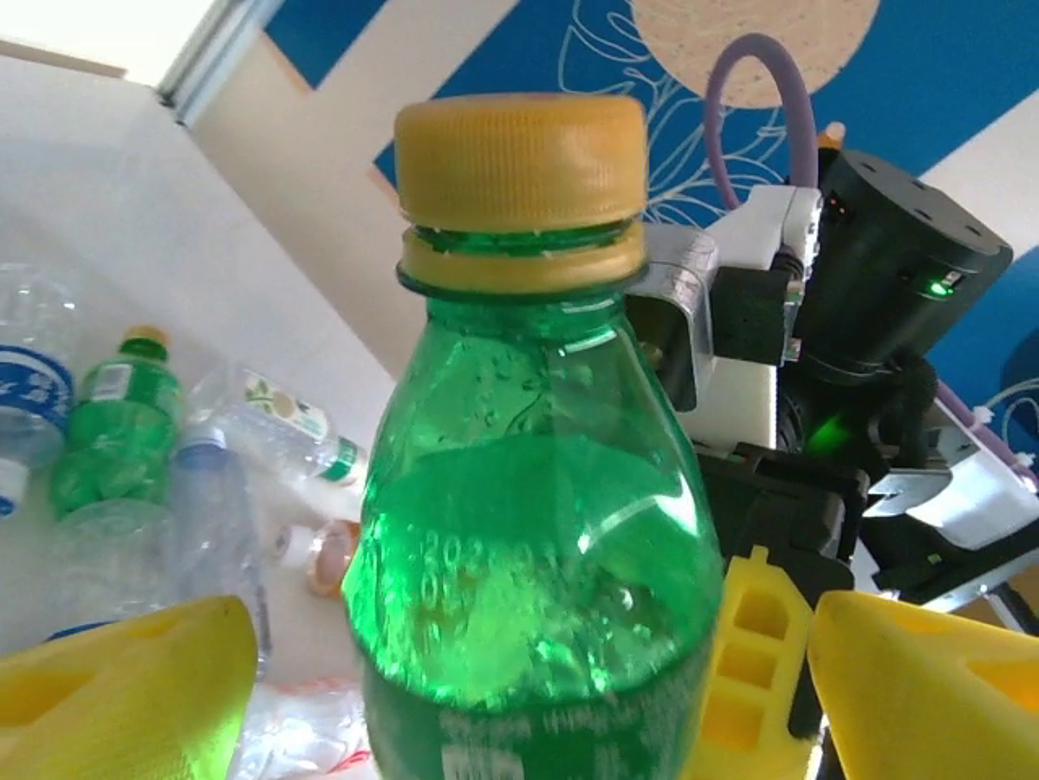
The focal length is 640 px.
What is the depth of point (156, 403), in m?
0.41
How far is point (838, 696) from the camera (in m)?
0.09
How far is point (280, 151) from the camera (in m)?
0.81
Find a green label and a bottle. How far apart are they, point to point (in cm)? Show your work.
Green label: pixel (633, 735), depth ≈ 8.1 cm
Bottle: pixel (124, 421), depth ≈ 39.1 cm
Offset in the image plane ≈ 26.0 cm
Depth offset = 39.1 - 8.1 = 31.0 cm
Straight-line distance = √(offset in the image plane² + depth offset²) = √(26.0² + 31.0²) = 40.5 cm
